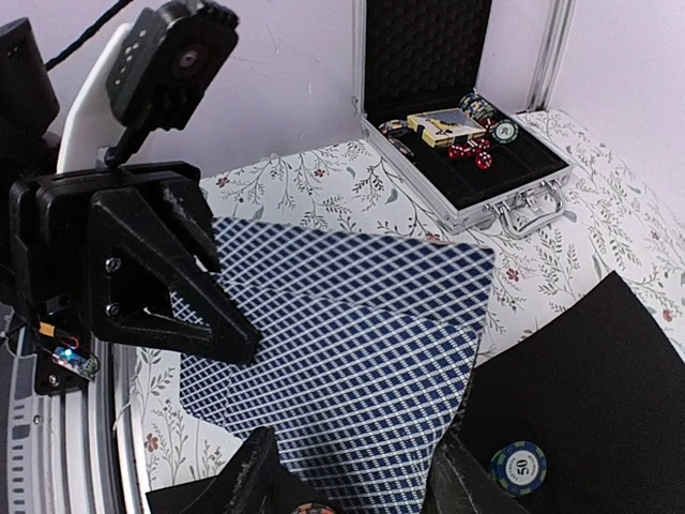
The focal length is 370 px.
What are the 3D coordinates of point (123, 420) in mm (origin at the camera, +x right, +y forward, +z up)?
(-194, 257, -146)

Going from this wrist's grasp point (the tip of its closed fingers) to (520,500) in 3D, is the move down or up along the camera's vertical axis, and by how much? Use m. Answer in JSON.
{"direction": "down", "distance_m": 0.130}

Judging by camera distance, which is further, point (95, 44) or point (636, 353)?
point (95, 44)

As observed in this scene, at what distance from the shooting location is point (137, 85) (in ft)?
0.330

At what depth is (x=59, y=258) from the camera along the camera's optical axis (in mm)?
111

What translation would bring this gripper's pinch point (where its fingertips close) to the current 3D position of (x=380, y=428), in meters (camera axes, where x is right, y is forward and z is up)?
(0.009, 0.001, 0.003)

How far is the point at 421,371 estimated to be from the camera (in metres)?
0.092

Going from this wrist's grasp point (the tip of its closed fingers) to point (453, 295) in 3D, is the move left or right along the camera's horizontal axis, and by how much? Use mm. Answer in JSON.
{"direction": "right", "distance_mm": 26}

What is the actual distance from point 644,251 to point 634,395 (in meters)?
0.205

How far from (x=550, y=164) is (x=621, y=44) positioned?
252mm

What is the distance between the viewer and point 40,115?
5.13 inches

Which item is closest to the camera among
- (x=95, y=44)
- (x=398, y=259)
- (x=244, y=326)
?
(x=398, y=259)

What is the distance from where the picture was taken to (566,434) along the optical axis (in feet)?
0.757

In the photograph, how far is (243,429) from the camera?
0.399 ft

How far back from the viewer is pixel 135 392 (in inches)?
10.63

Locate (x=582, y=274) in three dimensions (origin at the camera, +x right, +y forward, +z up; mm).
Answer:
(253, 330, -21)

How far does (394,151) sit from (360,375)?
1.166 ft

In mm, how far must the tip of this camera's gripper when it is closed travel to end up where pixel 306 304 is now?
42

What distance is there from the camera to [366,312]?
100mm

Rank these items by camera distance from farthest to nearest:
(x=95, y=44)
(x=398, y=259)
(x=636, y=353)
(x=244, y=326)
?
(x=95, y=44) > (x=636, y=353) > (x=244, y=326) > (x=398, y=259)

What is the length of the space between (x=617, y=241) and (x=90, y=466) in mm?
599

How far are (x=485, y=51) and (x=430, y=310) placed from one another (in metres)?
0.563

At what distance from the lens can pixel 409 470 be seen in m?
0.087

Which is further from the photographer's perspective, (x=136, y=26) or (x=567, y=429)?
(x=567, y=429)

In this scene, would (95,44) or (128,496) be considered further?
(95,44)

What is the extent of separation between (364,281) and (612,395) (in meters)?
0.293

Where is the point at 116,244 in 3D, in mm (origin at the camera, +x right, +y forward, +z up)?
(-81, 113, 4)
